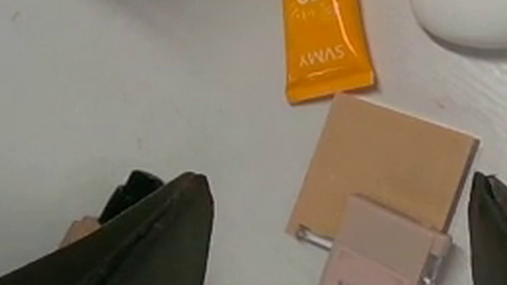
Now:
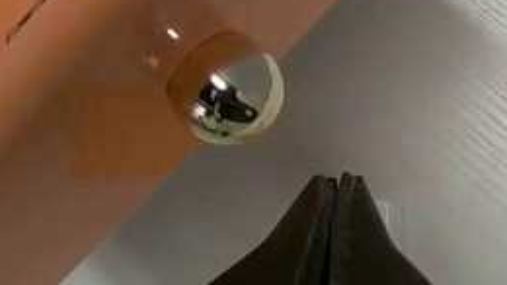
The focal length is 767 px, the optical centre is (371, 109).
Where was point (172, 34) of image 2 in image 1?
out of view
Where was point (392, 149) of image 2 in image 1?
out of view
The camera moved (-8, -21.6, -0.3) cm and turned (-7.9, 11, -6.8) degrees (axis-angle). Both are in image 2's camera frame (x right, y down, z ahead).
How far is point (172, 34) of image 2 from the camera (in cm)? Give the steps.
Same point in image 1: out of view, so can't triangulate
Depth ≈ 13.4 cm
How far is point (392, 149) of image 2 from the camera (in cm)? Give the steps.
Same point in image 1: out of view, so can't triangulate
Depth ≈ 35.5 cm
